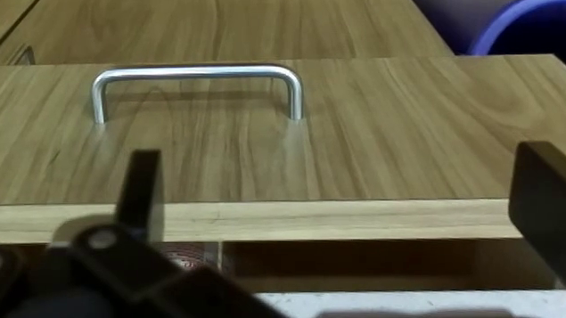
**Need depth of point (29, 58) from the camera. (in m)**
0.55m.

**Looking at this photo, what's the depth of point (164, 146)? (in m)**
0.31m.

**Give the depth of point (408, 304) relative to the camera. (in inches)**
11in.

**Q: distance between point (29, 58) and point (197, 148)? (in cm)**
31cm.

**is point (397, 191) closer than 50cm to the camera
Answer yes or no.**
Yes.

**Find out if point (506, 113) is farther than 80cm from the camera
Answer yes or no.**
No.

